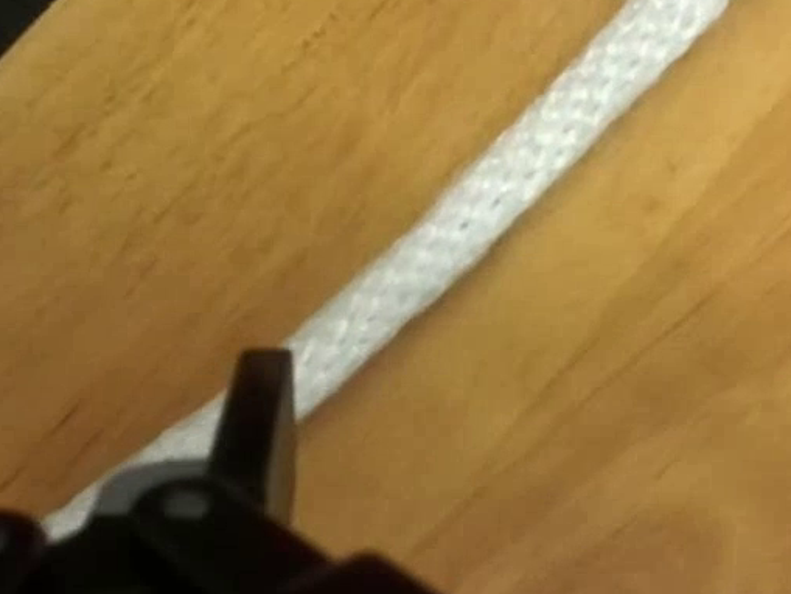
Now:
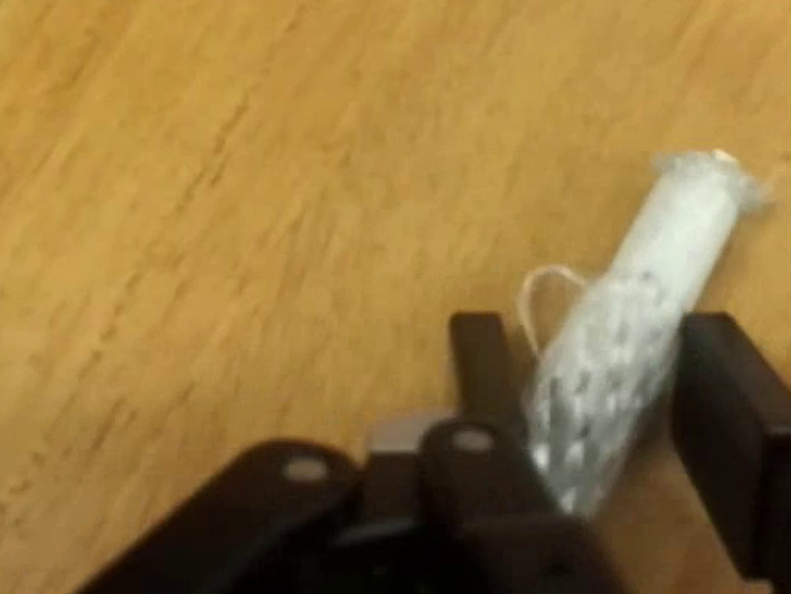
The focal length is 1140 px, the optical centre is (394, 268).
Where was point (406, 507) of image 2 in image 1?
on the gripper
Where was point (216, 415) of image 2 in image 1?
[452, 15]
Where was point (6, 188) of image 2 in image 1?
out of view
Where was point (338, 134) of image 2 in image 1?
out of view
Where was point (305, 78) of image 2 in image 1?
out of view
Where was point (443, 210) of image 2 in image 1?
out of view
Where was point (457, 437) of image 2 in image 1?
on the gripper
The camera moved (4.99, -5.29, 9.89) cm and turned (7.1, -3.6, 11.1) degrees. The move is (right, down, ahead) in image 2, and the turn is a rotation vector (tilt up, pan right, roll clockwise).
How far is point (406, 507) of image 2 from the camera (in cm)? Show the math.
In image 1: it moves with the camera, so can't triangulate
Estimated depth ≈ 12.3 cm
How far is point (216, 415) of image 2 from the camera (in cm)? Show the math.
In image 1: (452, 15)
Lens distortion: small
With the camera's turn undone = (452, 15) rotated by (-7.1, 3.6, -11.1) degrees = (486, 145)
Shift in x = 486 − 216 = 270 px
Pixels from centre = 486 − 394 = 92 px
Depth = (focal length × move right − pixels from centre × move ahead) / shift = (1140 × 4.99 − 92 × 9.89) / 270 = (5688.6 − 909.88) / 270 = 4778.72 / 270 = 17.7 cm
